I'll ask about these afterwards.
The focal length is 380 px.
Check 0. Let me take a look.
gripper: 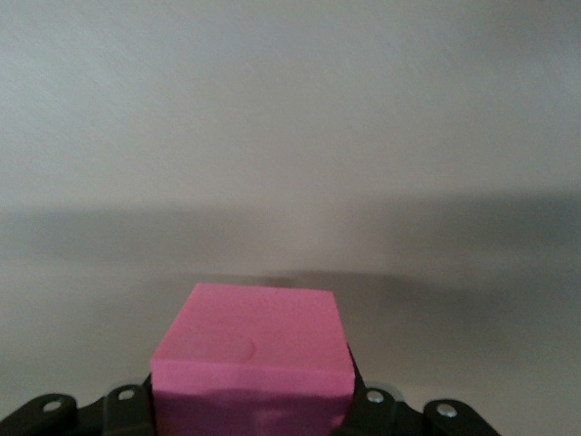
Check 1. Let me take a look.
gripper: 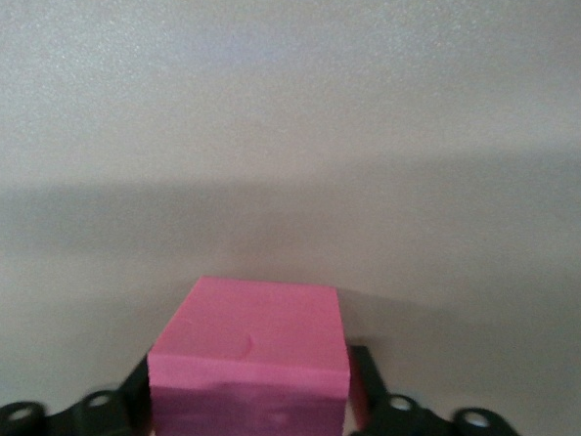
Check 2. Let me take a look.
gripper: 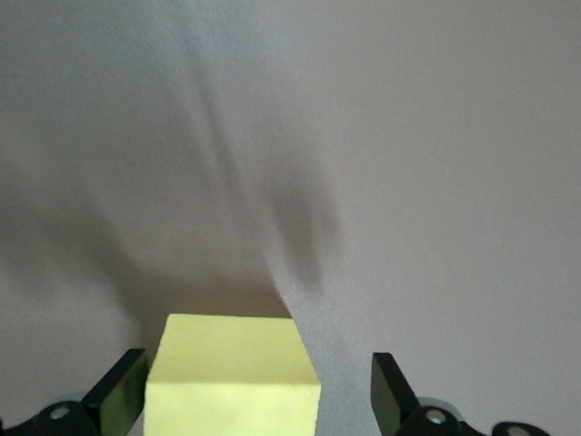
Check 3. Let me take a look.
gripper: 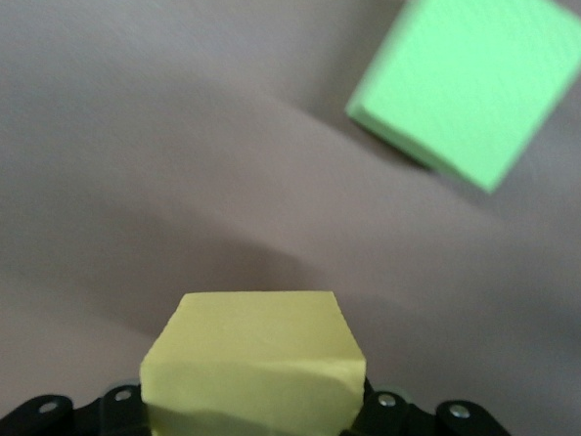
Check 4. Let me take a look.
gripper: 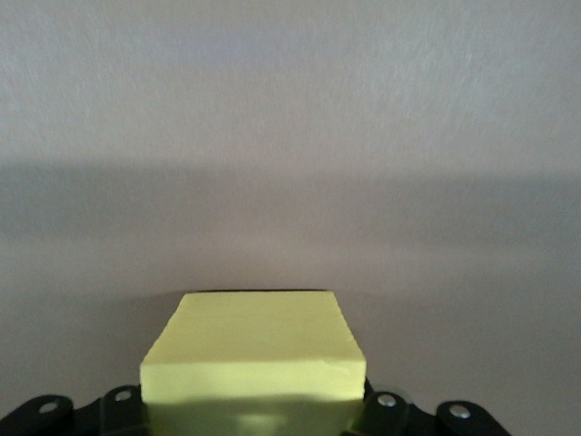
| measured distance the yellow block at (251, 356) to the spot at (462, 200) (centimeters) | 11 |
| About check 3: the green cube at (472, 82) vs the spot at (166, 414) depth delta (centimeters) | 3 |
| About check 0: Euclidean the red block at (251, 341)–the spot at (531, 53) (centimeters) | 19 |
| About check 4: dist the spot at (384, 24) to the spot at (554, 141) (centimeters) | 8 |
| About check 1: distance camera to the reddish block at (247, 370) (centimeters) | 11 |
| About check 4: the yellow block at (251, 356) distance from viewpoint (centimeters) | 10 |
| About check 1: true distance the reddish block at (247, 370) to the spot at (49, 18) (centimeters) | 14 |
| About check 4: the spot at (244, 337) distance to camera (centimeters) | 11 |
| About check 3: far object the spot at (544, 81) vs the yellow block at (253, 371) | spot at (544, 81) |
